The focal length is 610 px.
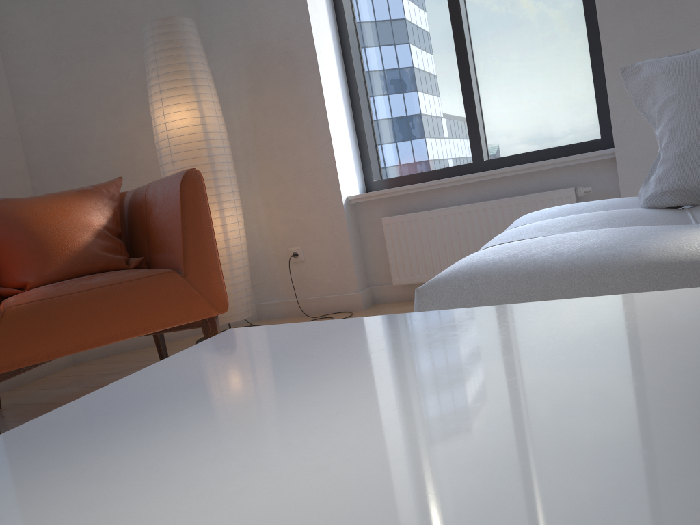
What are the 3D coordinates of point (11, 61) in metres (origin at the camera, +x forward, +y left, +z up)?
(2.98, 1.66, 0.99)

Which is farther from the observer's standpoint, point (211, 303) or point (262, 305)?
point (262, 305)

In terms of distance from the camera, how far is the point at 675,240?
1.02 metres

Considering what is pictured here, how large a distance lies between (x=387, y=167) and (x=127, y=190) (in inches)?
56.4

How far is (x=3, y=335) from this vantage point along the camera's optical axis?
5.96 ft

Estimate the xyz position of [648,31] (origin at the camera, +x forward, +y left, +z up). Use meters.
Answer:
(2.47, -1.21, 0.94)

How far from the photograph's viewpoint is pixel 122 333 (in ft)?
6.60

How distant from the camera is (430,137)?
337 centimetres

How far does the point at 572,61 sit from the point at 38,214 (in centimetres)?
253

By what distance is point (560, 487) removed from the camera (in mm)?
269

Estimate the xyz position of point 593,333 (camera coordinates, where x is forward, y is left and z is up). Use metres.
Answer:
(0.49, -0.20, -0.06)

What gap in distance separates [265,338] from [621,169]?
2.32m

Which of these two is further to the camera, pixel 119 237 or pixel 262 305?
pixel 262 305

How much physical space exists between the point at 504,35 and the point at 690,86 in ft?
5.86

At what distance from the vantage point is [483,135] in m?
3.22

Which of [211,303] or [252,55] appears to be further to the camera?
[252,55]

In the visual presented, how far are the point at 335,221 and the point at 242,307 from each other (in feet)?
2.17

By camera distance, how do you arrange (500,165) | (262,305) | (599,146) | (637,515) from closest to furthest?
(637,515), (599,146), (500,165), (262,305)

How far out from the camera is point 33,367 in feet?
6.64

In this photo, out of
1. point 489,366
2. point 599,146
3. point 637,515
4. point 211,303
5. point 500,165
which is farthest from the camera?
point 500,165

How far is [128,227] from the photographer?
2.61 metres

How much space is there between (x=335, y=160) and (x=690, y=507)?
2.95 metres

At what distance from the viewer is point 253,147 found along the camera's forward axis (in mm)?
3290
